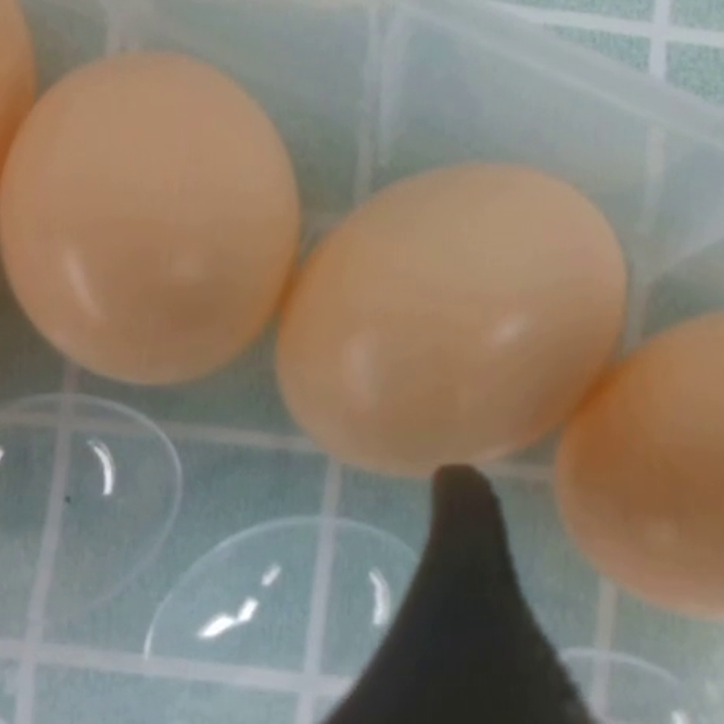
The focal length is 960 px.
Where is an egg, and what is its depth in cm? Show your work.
Position in the image: (705, 456)
Endpoints: (701, 316), (701, 616)
Span in pixels = 616 − 316 = 300 px
Actual span ≈ 4.3 cm
Distance = focal length × actual span ÷ span in pixels = 960 × 4.3 ÷ 300 = 13.8 cm
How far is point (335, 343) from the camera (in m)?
0.140
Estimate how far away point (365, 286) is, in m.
0.138
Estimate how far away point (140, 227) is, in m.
0.134
